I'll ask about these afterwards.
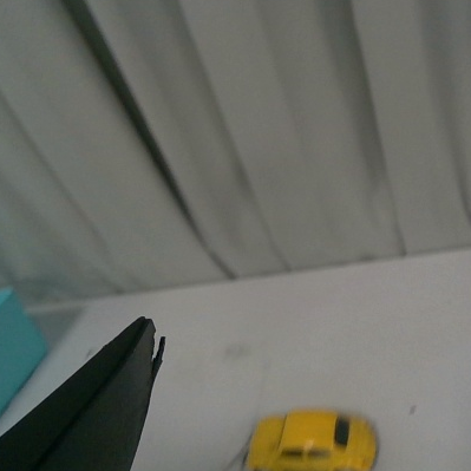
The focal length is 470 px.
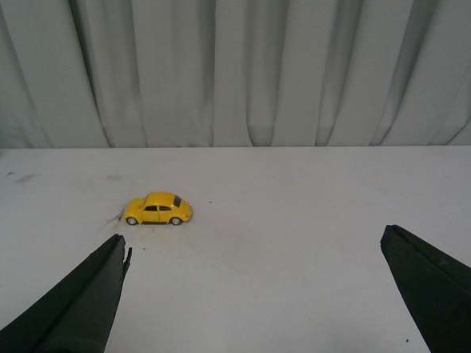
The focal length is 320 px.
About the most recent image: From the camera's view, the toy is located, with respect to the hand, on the left.
